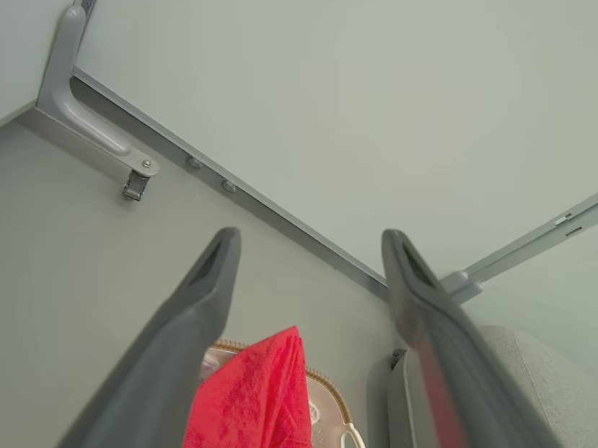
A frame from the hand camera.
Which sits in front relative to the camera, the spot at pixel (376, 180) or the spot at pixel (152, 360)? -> spot at pixel (152, 360)
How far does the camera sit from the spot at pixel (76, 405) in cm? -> 42.4
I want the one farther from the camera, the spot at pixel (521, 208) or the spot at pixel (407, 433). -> spot at pixel (521, 208)
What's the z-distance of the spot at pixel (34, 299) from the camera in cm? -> 45.8
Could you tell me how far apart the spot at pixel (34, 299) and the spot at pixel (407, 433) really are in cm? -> 62.7
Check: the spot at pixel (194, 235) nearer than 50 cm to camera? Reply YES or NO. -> NO
